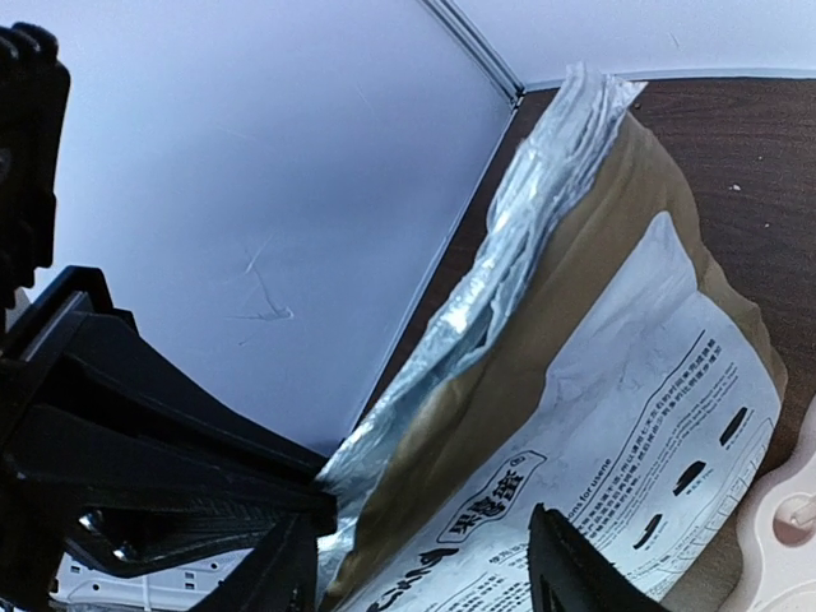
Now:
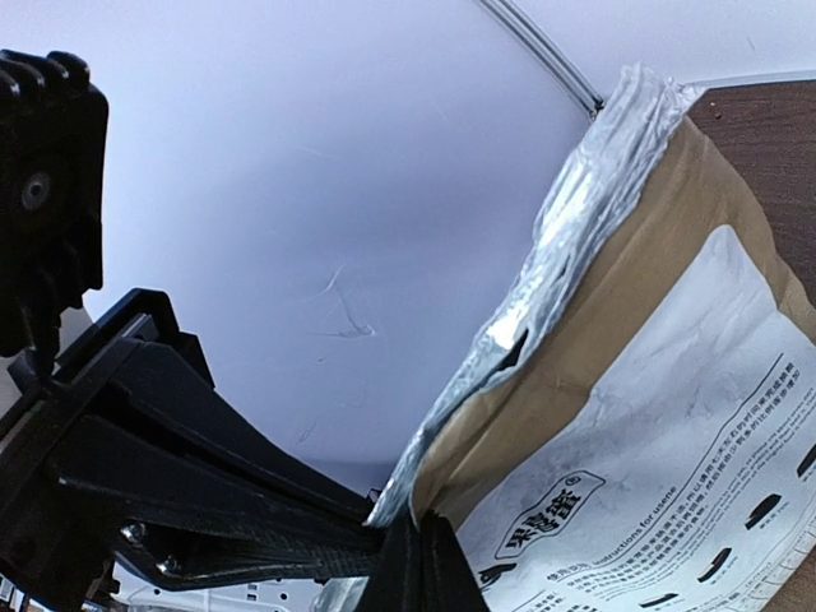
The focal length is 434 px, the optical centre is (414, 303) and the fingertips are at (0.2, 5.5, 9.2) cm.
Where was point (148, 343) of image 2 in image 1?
[96, 315]
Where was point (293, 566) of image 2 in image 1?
[249, 535]
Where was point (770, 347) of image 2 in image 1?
[692, 324]
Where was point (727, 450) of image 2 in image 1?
[654, 422]
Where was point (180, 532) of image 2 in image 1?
[138, 514]
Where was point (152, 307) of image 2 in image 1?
[87, 284]
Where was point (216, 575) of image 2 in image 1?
[172, 554]
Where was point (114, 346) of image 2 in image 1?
[62, 319]
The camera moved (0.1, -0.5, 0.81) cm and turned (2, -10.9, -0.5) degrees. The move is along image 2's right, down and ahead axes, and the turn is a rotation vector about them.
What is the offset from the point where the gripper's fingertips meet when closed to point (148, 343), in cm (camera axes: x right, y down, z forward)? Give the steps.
In image 1: (96, 315)
Lens distortion: too large to triangulate
Estimated depth ~ 10.3 cm
Right of the camera ~ -7.3 cm
Down from the camera ~ 1.1 cm
From the fingertips = (right, down, depth) - fingertips = (-7.3, 1.1, 10.3) - (0.2, 5.5, 9.2) = (-7.5, -4.4, 1.1) cm
Between the fingers? no
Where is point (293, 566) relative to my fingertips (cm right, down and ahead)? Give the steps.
In image 1: (249, 535)
Lens distortion: too large to triangulate
Estimated depth ~ 9.3 cm
Right of the camera ~ -3.0 cm
Down from the camera ~ 6.7 cm
From the fingertips = (right, down, depth) - fingertips = (-3.0, 6.7, 9.3) - (0.2, 5.5, 9.2) = (-3.2, 1.2, 0.1) cm
Between the fingers? maybe
